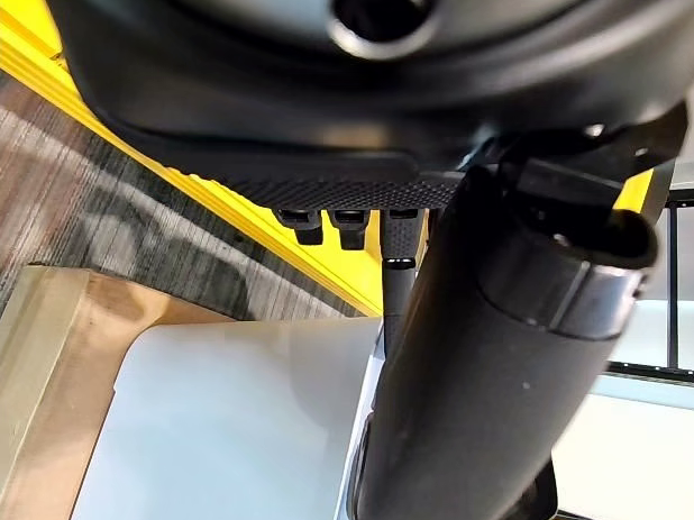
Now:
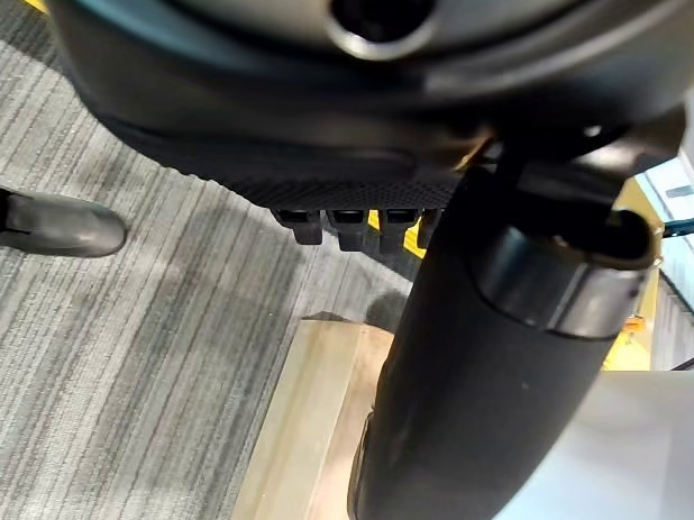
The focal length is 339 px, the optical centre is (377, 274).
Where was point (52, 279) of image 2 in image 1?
out of view
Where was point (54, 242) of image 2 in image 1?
out of view
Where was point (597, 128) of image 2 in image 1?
on the gripper
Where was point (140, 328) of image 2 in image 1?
out of view
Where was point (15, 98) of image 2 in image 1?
out of view
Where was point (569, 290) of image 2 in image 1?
on the gripper
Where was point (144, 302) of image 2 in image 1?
out of view
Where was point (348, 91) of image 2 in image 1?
on the gripper
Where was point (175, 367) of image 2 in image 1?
out of view
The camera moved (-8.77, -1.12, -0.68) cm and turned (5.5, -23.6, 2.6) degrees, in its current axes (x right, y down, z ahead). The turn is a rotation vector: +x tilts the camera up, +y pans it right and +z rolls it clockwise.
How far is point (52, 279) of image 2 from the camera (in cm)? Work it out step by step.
In image 1: out of view, so can't triangulate
Depth: about 39.6 cm
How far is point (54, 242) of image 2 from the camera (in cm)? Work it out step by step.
In image 1: out of view, so can't triangulate
Depth: about 38.5 cm
